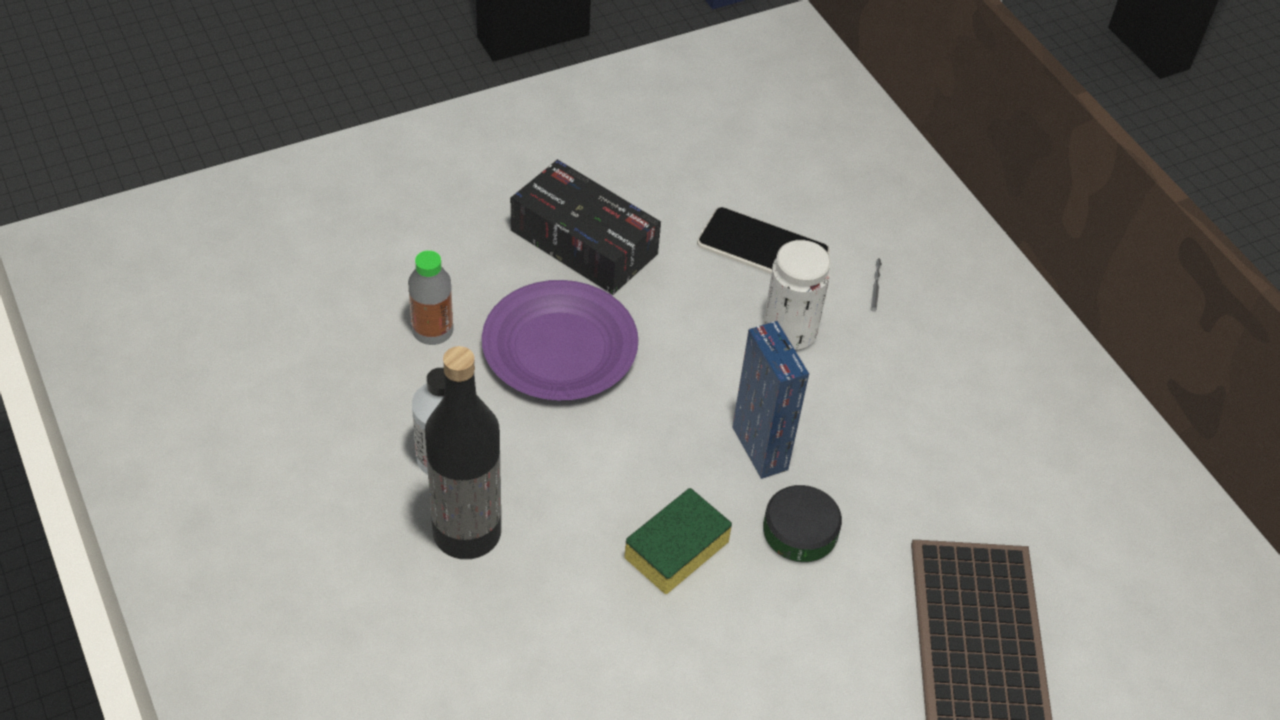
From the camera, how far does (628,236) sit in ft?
6.585

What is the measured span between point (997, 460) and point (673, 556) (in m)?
0.421

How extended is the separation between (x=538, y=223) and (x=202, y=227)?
16.85 inches

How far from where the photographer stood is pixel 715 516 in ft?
5.844

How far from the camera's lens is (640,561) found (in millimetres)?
1757

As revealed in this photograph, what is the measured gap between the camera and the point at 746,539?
71.25 inches

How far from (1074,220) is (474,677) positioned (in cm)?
91.4

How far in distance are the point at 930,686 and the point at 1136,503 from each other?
0.367m

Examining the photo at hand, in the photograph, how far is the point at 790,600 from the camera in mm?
1763

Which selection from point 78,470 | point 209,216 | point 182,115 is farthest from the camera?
point 182,115

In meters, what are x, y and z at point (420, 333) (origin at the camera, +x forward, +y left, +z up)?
(1.949, 0.263, 0.032)

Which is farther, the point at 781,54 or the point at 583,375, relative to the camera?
the point at 781,54

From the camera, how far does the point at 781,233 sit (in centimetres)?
209.9

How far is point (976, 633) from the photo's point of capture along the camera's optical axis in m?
1.731

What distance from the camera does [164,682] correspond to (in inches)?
65.39

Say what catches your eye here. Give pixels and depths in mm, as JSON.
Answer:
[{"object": "phone", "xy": [747, 239], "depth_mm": 2089}, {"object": "box", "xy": [585, 226], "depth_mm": 2014}]

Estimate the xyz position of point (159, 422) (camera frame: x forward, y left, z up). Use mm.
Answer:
(1866, 551, -72)

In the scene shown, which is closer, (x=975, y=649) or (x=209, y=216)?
(x=975, y=649)
